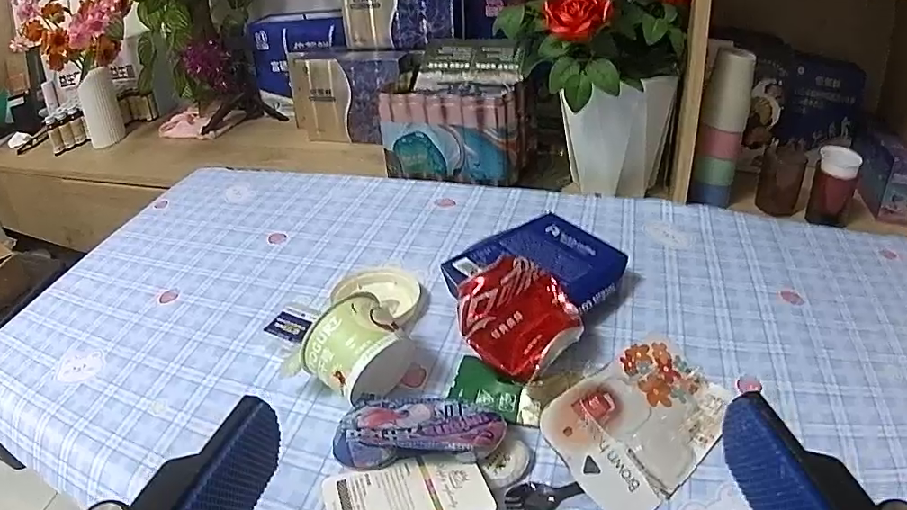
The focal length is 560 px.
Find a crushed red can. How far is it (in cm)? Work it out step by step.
Pixel: (519, 317)
Edge pixels: (480, 271), (553, 361)
Span in the image = √((553 − 480)² + (361 − 271)²) = 116 px
Real span ≈ 9.2 cm
Depth = focal length × real span ÷ span in the image = 560 × 9.2 ÷ 116 = 44.4 cm
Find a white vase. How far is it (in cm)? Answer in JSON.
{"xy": [615, 139], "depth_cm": 73.2}
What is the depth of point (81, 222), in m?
1.078
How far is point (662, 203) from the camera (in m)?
0.728
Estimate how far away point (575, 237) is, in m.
0.581
